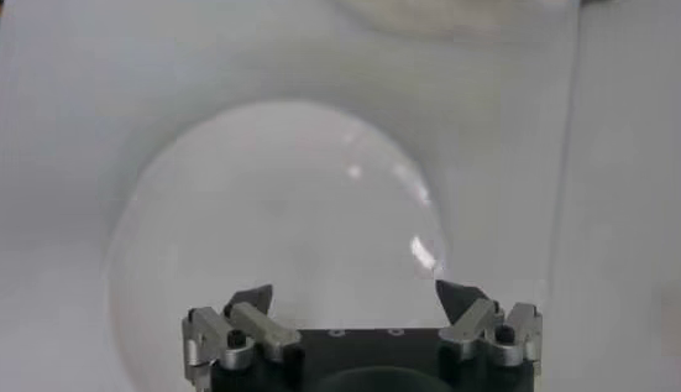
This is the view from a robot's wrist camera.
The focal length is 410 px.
If you measured straight from point (262, 163) to point (522, 179) with a ruler, what would you get?
A) 22.2 cm
B) 31.1 cm
C) 43.5 cm
Answer: B
what's the real distance point (534, 224) to point (389, 25)
A) 28.9 cm
B) 41.6 cm
C) 59.7 cm
Answer: A
Give me the depth of point (613, 95).
A) 27.0 cm
B) 15.4 cm
C) 47.4 cm
Answer: C
